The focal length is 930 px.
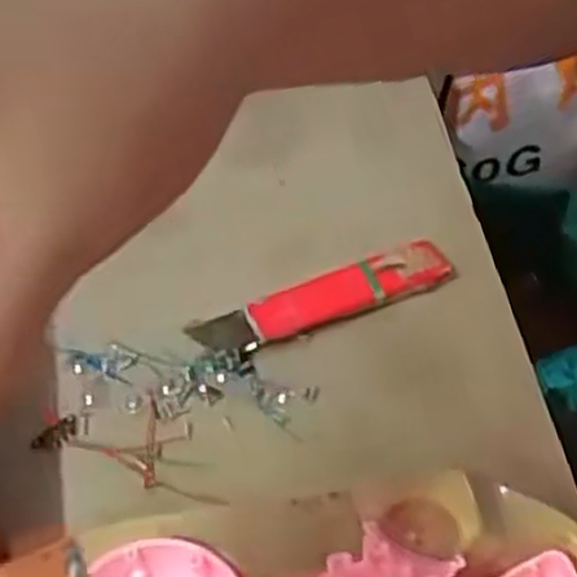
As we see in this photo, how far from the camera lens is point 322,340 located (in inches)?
14.49

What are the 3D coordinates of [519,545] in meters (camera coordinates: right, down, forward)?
(0.066, 0.074, 0.265)

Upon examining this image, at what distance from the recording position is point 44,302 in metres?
0.13

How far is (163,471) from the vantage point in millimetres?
337

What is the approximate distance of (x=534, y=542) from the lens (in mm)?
265

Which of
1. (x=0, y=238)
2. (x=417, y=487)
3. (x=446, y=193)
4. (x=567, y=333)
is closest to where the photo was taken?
(x=0, y=238)

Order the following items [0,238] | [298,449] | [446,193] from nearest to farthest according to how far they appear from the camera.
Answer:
[0,238] → [298,449] → [446,193]

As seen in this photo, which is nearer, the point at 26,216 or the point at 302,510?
the point at 26,216

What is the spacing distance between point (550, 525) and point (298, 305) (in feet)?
0.46

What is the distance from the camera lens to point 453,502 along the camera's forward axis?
25.5 centimetres

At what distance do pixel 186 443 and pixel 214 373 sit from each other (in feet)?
0.10

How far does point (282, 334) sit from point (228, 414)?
3.8cm

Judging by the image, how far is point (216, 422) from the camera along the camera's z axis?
0.35m

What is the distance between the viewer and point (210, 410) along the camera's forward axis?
0.35 m

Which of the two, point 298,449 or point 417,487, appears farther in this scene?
point 298,449

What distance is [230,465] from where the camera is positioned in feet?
1.10

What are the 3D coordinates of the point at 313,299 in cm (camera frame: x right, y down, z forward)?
(1.0, 0.4, 37.0)

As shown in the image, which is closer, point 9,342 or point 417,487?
point 9,342

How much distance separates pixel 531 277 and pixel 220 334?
0.64 meters

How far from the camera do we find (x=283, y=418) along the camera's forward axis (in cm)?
34.6

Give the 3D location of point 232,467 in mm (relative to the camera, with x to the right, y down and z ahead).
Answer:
(-20, 64, 335)

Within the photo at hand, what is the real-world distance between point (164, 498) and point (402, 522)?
3.99 inches
